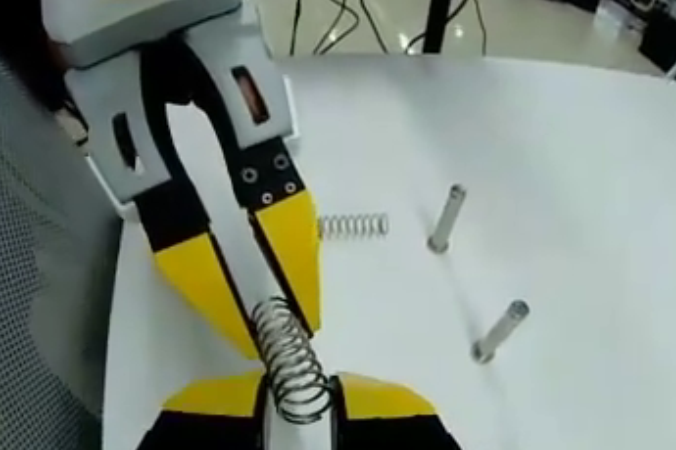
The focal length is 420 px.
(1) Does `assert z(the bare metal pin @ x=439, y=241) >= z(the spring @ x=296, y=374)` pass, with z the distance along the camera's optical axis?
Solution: Yes
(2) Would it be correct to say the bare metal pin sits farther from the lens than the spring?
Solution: Yes
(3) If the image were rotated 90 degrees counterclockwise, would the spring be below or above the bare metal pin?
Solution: Below
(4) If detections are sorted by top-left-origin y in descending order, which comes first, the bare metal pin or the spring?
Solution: The spring
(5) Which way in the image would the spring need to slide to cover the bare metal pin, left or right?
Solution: Right
